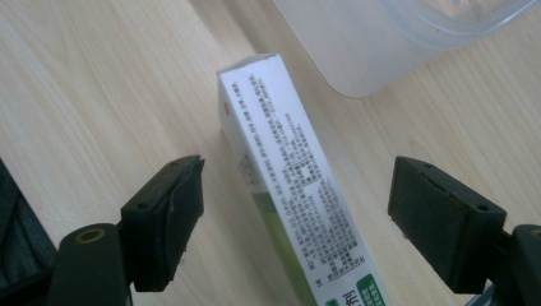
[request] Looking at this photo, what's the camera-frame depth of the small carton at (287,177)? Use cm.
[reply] 11.0 cm.
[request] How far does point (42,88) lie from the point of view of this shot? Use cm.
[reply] 18.6 cm.
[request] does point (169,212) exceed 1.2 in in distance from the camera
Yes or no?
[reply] Yes.
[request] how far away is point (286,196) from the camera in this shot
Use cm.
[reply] 10.9 cm.
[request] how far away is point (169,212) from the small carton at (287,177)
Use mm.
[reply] 51 mm.
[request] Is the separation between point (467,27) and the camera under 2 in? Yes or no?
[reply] No.
